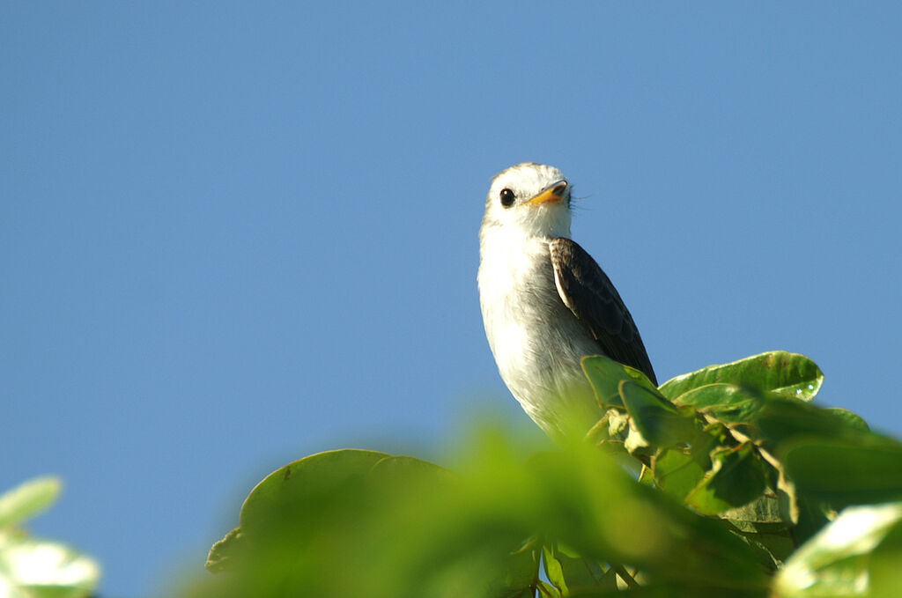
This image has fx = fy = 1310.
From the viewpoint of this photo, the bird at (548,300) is 0.42m away.
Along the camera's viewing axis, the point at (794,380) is 0.23m out.
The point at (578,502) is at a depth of 0.18m.
